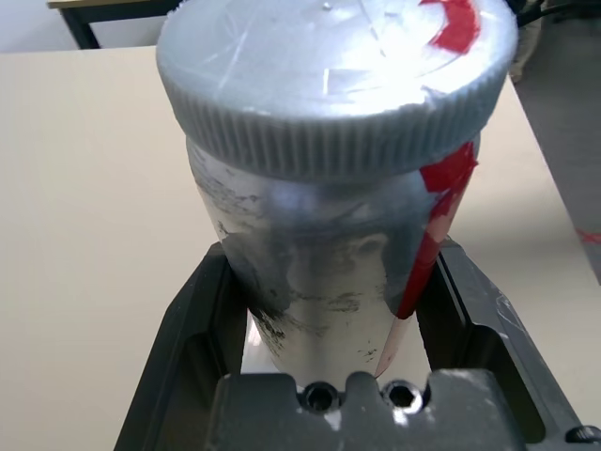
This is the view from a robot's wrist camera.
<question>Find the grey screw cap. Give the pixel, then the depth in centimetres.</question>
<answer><329, 76>, 4.9 cm</answer>
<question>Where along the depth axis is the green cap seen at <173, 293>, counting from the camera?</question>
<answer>I can't see the green cap here.</answer>
